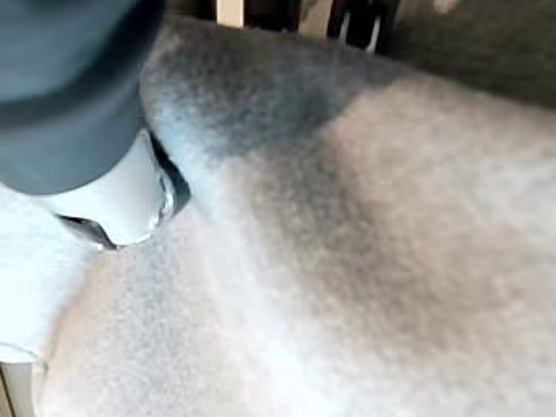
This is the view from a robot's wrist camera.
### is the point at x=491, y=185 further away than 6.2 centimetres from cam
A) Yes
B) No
A) Yes

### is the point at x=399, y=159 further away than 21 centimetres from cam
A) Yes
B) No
B) No

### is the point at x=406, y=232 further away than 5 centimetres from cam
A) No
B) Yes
B) Yes

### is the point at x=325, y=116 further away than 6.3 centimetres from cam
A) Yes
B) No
A) Yes

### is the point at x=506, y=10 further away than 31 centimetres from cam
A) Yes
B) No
B) No

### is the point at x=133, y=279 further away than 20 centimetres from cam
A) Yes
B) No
B) No

